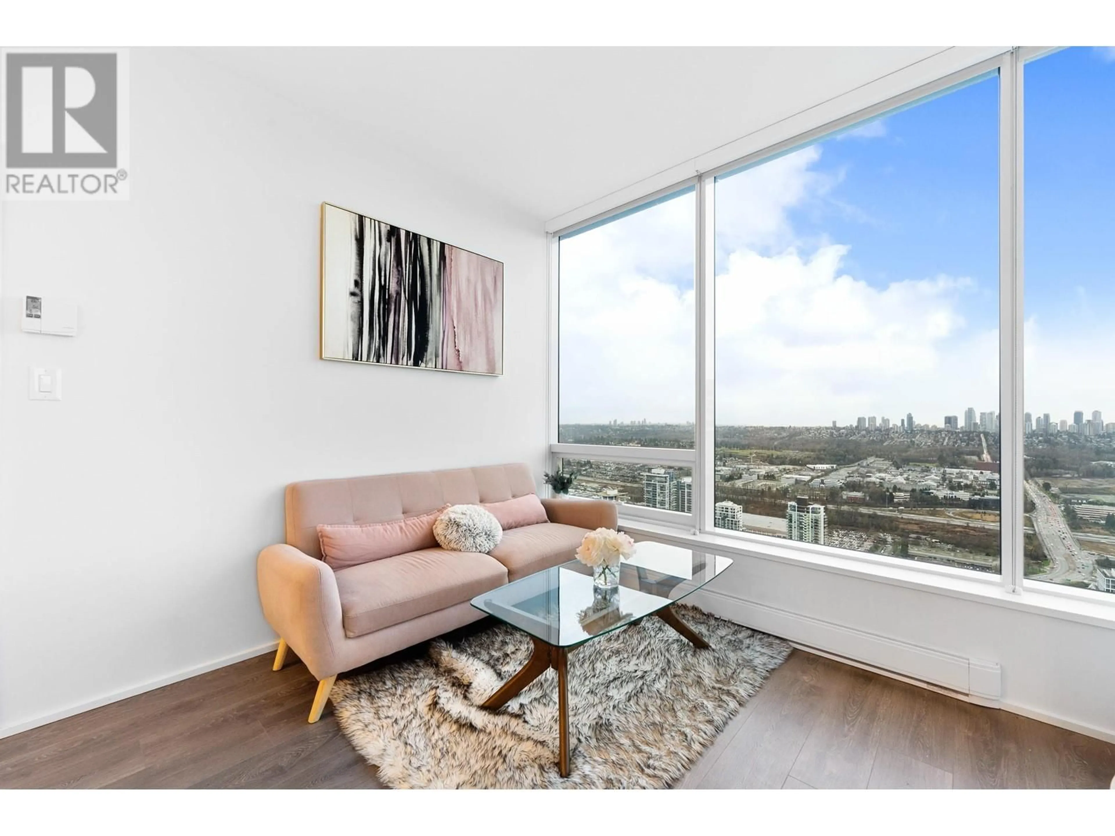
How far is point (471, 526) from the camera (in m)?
2.54
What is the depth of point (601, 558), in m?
1.97
